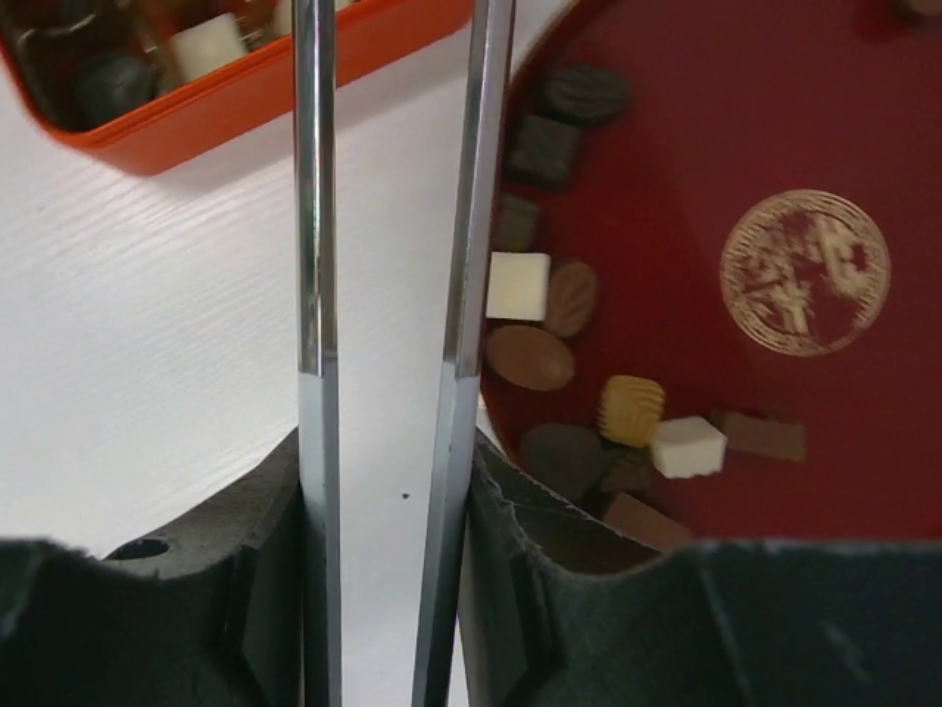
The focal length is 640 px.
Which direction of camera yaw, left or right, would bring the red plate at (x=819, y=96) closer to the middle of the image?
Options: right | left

right

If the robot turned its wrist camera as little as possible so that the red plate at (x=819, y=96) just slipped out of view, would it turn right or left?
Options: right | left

left

